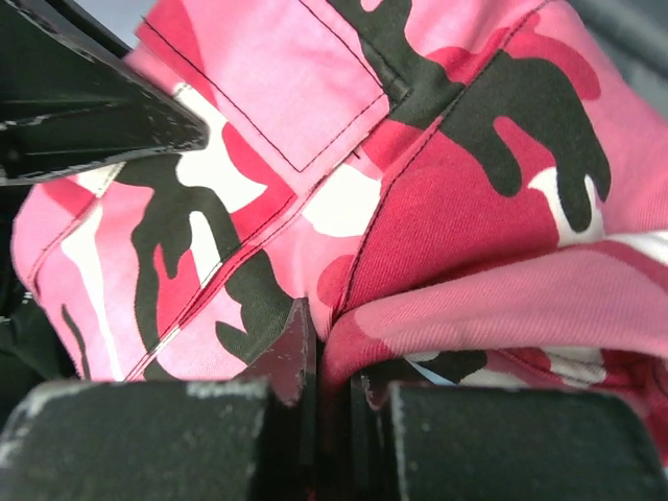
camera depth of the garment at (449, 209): 12.7 centimetres
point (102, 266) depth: 18.4 centimetres
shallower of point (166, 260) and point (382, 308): point (382, 308)
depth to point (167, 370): 17.3 centimetres
